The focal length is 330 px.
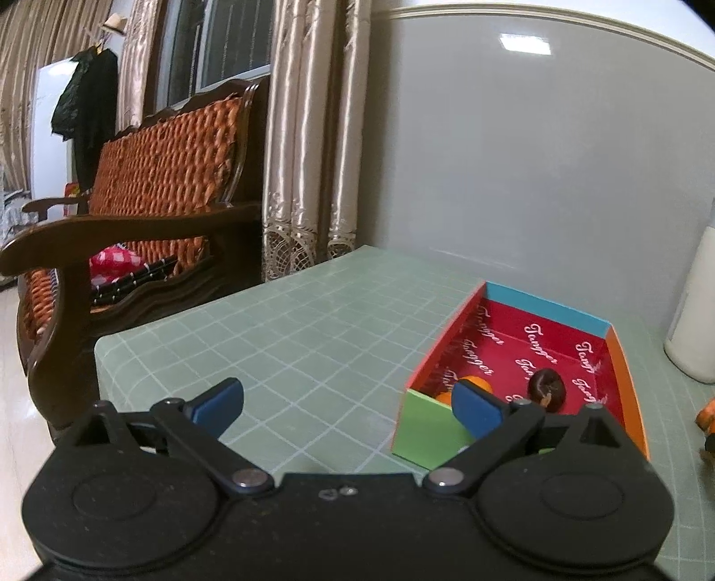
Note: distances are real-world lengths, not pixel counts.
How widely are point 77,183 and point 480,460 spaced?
2373 mm

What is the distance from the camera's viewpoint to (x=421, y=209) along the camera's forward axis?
637 millimetres

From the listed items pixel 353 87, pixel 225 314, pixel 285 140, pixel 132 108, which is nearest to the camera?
pixel 225 314

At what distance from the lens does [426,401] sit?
0.175 metres

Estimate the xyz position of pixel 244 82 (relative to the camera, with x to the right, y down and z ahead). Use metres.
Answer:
(-0.278, -0.574, 0.699)

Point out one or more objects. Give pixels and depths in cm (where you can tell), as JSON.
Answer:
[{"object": "dark brown fruit", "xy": [548, 385], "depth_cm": 24.1}, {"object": "wooden wicker sofa", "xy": [148, 215]}, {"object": "orange fruit", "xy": [477, 382]}, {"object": "colourful open box", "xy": [559, 315], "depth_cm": 32.3}, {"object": "green grid mat", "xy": [313, 331], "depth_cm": 34.7}]

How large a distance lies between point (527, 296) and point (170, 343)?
384mm

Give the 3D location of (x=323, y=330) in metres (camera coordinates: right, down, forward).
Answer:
(-0.029, 0.029, 0.352)

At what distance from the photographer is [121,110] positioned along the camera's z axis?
1.300 m

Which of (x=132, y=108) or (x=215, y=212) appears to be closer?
(x=215, y=212)

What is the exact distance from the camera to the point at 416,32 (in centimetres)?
50.9

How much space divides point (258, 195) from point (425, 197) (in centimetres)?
37.7

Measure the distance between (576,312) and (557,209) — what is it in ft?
0.862

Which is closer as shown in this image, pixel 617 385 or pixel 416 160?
pixel 617 385

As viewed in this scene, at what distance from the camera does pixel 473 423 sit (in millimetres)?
114

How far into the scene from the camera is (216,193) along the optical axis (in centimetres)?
70.3

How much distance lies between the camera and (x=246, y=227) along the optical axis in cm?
71.5

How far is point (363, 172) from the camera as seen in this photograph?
2.256 feet
